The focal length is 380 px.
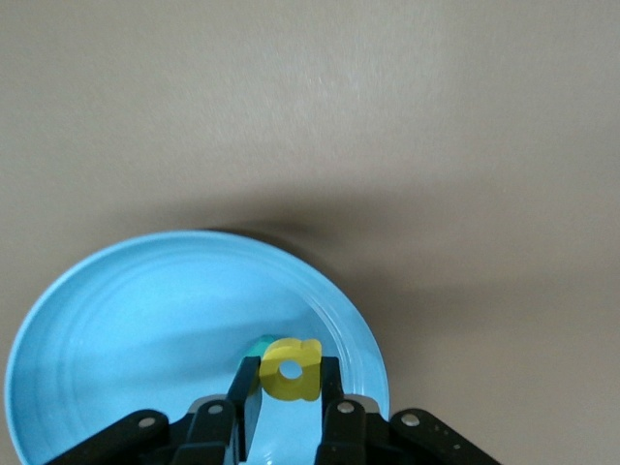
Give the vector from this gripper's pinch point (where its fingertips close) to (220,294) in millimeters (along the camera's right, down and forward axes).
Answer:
(-39, -31, 38)

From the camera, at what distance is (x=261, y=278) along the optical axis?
7.81 inches

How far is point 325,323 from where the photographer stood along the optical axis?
20.2 cm

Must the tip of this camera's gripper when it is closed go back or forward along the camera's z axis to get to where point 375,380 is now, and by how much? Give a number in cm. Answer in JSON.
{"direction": "forward", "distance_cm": 3.5}

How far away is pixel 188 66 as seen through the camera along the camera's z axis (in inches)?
7.24

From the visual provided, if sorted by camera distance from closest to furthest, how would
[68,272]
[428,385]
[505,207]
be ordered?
[68,272], [505,207], [428,385]

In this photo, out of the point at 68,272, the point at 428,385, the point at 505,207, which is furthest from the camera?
the point at 428,385

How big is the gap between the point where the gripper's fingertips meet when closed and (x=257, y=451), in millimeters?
87

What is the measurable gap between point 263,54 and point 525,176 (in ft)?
0.50

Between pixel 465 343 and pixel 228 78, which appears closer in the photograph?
pixel 228 78

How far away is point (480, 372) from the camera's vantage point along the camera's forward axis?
0.22 m

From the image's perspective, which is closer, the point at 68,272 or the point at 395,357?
the point at 68,272

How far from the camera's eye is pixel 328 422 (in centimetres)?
10.9

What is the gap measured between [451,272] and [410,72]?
0.11 m

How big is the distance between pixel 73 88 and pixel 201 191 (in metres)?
0.08

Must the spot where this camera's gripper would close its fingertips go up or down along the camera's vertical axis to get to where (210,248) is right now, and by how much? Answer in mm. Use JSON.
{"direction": "up", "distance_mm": 56}

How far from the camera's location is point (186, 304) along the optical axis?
20.3 cm

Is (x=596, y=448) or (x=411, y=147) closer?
(x=411, y=147)

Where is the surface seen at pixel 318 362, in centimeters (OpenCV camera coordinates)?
(0.2, 5.0, 14.8)

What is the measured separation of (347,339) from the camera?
201 millimetres

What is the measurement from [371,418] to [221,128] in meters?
0.15

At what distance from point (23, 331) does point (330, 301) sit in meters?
0.15

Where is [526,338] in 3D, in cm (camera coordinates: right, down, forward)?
(12.7, 6.0, 22.1)

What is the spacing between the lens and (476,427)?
0.760ft

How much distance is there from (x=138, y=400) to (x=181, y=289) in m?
0.07

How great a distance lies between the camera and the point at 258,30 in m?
0.18

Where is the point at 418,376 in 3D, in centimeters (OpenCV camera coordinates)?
(6.3, 8.3, 22.3)
